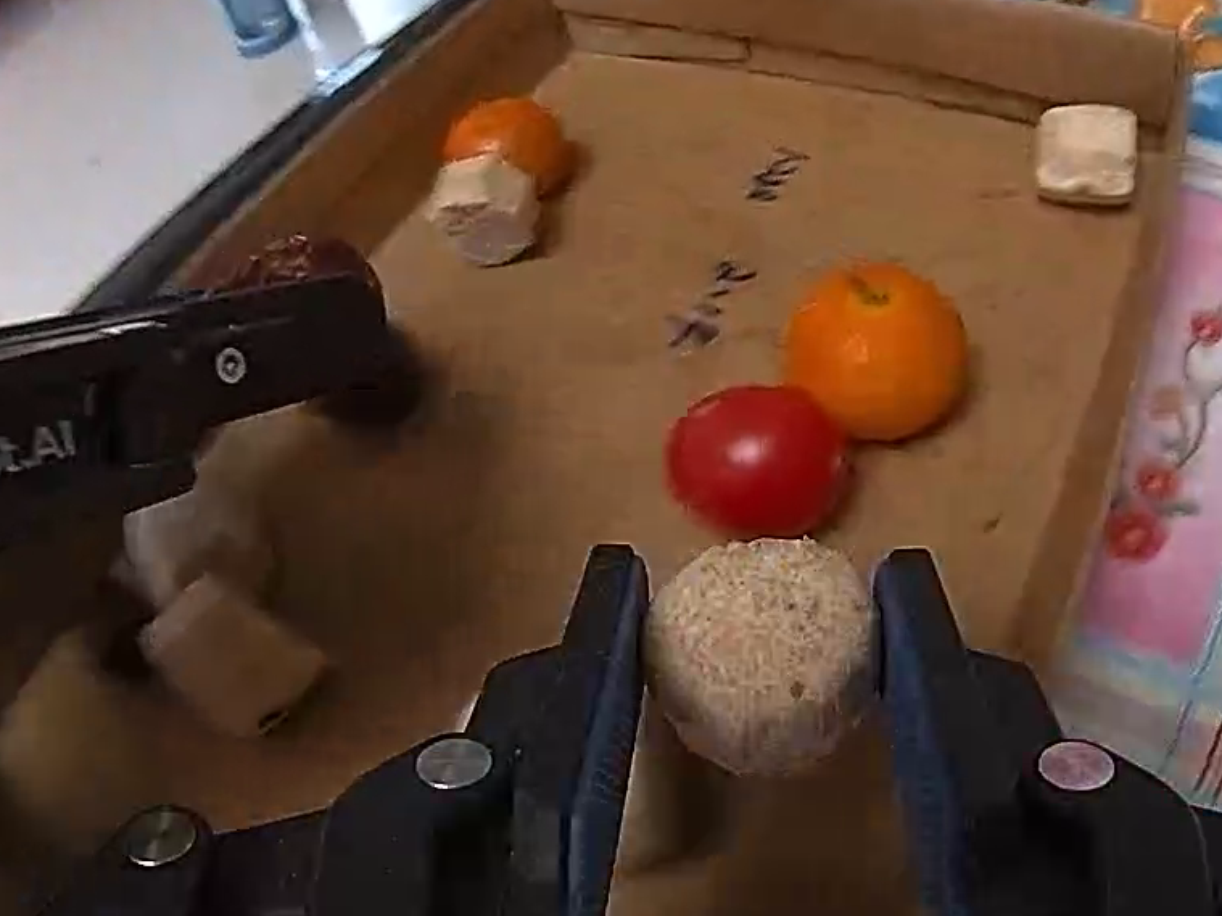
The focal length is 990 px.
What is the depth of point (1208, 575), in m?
0.170
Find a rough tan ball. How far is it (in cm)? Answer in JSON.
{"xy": [762, 657], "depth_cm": 10.6}
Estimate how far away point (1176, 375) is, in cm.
20.2
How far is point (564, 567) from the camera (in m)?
0.188
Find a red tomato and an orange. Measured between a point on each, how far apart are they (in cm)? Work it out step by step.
Red tomato: at (759, 459), depth ≈ 17.0 cm
Orange: at (875, 346), depth ≈ 18.2 cm
Difference in the image plane ≈ 2.9 cm
Depth difference = 18.2 - 17.0 = 1.2 cm
Distance = sqrt(difference in the image plane^2 + depth difference^2) = sqrt(2.9^2 + 1.2^2) = 3.1 cm
